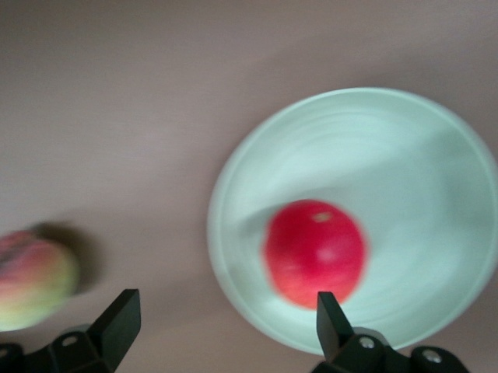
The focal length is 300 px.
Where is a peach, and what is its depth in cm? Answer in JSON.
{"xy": [39, 268], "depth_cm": 23.4}
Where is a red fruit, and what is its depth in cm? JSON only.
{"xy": [315, 245], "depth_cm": 21.6}
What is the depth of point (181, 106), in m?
0.256
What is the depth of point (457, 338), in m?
0.284
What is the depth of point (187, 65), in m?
0.249
